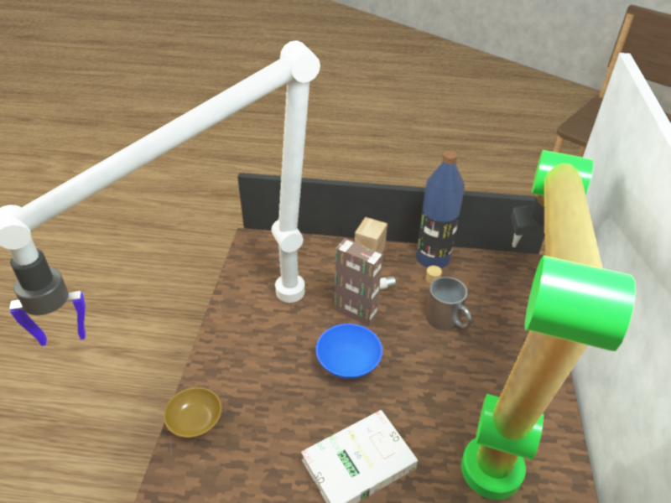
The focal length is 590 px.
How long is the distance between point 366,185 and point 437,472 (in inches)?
29.87

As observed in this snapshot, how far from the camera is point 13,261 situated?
1043 millimetres

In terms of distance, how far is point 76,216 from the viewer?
8.740ft

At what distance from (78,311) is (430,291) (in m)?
0.727

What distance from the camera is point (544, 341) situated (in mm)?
677

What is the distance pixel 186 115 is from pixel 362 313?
583 millimetres

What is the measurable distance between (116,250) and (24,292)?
1482 millimetres

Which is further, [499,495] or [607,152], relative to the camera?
[607,152]

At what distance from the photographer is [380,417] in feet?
3.726

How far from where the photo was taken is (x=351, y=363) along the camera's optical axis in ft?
4.139

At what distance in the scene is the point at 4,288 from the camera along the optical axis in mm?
2330

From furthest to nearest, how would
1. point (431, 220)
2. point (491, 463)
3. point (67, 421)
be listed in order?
point (67, 421) → point (431, 220) → point (491, 463)

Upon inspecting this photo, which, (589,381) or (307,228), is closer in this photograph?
(589,381)

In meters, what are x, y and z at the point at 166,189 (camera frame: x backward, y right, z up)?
(-2.825, -0.809, 0.299)

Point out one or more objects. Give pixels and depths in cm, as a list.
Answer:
- bowl (192,412): 117.0 cm
- mug (444,311): 129.4 cm
- block (371,235): 144.6 cm

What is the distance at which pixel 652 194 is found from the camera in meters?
0.970

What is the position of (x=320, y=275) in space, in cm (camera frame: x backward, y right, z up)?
(-146.2, -3.6, -5.9)

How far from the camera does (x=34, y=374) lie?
2.035 metres
